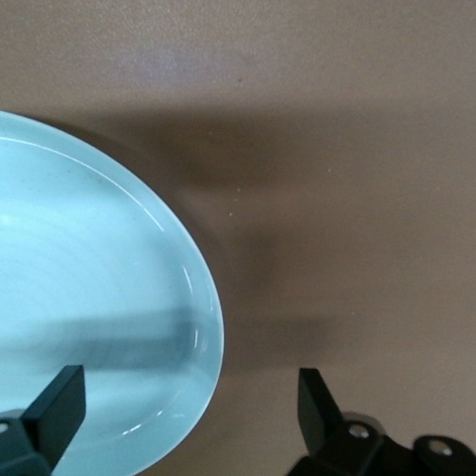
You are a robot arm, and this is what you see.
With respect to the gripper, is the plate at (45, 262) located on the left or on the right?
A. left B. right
A.
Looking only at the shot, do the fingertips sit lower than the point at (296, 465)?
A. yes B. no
B.
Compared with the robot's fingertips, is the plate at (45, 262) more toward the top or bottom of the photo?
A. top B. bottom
A.
